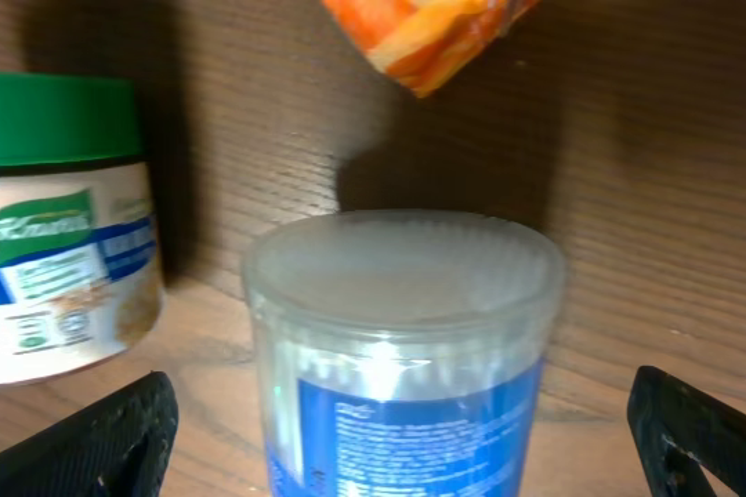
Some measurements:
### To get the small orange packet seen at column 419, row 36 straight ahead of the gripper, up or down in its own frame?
up

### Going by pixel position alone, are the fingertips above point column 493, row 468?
yes

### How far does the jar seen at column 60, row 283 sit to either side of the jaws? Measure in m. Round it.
0.09 metres left

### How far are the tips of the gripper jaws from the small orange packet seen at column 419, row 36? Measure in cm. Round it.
8 centimetres

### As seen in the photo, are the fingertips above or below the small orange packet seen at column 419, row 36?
below

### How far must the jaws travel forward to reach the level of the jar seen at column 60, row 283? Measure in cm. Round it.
3 centimetres

